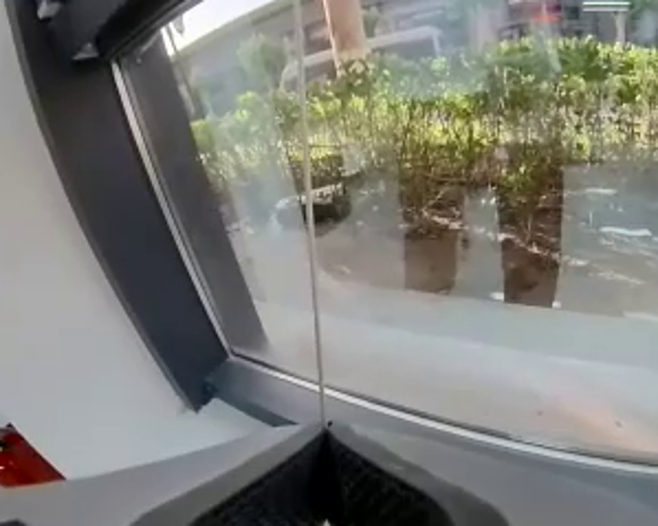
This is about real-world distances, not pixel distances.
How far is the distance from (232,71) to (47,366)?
48.8 centimetres

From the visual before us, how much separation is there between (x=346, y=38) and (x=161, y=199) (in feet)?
1.202

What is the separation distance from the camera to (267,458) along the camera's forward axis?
8.4 centimetres

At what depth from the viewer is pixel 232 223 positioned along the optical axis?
1.711ft

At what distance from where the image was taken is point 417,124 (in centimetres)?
31.1

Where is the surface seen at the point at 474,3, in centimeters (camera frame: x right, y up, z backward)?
(12.0, 21.5, -22.1)

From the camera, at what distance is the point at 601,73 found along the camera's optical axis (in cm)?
20.1

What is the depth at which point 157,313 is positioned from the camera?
512 mm

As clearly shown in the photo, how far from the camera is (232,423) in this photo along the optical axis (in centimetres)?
55.7

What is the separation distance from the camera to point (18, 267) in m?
0.353

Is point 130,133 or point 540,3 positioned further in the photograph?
point 130,133

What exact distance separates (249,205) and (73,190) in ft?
0.835

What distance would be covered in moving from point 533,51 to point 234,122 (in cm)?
35.4

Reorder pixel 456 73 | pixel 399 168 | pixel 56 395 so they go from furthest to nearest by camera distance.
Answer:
1. pixel 56 395
2. pixel 399 168
3. pixel 456 73

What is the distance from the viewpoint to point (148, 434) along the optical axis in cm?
53.7

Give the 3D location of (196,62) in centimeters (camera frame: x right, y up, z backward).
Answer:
(-17.4, 26.5, -38.4)

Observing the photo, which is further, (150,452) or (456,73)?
(150,452)
